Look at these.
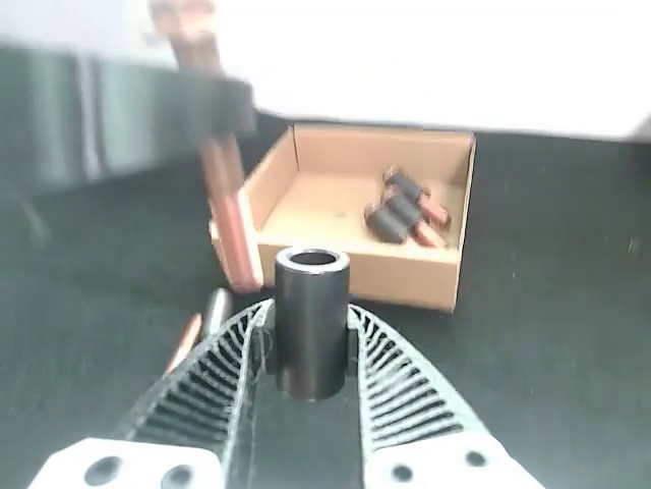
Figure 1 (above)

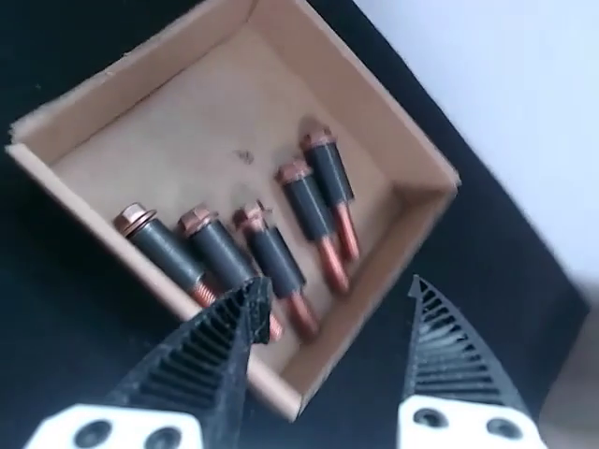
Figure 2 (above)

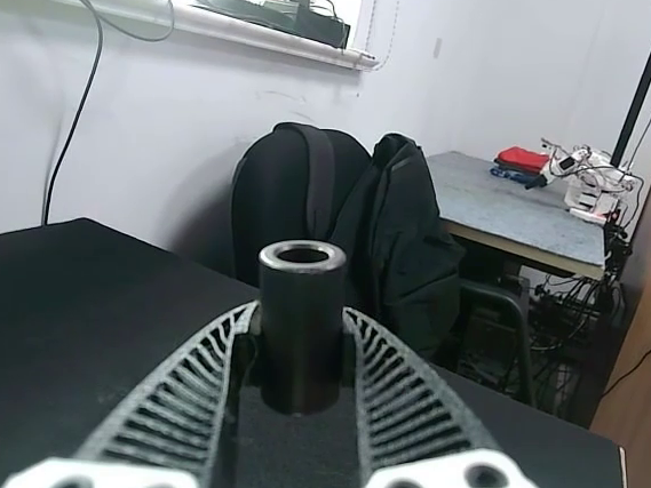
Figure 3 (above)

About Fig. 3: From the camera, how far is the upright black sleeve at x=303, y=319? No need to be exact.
It's 12 cm away.

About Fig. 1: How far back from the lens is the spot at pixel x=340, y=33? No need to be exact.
I'd say 46 cm.

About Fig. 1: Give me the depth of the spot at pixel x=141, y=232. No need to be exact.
I'd estimate 37 cm.

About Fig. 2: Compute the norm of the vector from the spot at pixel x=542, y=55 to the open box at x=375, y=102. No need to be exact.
Just about 10 cm.

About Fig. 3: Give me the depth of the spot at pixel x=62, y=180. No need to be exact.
I'd say 62 cm.

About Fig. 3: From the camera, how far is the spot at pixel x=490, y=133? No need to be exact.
Maybe 196 cm.

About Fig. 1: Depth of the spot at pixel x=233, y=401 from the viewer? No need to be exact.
Estimated at 10 cm.

